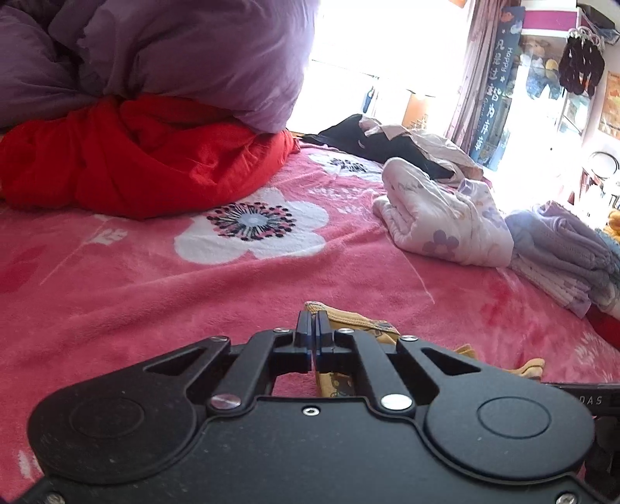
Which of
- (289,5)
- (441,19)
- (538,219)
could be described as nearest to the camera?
(289,5)

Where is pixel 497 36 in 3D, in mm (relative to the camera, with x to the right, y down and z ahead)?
(1400, -1611, 1365)

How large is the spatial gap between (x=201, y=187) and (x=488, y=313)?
376 millimetres

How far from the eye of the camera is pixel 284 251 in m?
0.315

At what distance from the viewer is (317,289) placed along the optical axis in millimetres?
271

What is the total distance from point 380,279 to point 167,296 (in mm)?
212

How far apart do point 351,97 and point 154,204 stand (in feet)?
10.228

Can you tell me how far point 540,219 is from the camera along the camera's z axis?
14.83 inches

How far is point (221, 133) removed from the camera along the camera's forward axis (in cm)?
36.7

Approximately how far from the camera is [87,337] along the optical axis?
0.502ft

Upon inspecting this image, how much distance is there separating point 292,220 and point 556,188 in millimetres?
1663

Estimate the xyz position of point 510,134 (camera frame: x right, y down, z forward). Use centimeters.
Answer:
(135.6, -79.0, 151.3)

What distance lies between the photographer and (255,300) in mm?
238

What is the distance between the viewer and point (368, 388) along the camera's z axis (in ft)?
0.216

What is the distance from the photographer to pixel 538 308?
0.325m

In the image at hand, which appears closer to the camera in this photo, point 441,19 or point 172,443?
point 172,443

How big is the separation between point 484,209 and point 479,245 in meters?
0.085

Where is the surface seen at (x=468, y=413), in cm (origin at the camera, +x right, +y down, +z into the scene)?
(3.5, 3.7, 5.1)

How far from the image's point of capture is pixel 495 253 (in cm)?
36.7

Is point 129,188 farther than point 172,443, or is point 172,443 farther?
point 129,188

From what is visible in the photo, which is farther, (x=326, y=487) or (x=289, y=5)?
(x=289, y=5)

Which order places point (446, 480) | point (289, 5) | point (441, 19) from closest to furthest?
point (446, 480) → point (289, 5) → point (441, 19)

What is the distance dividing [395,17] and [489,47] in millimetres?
1334
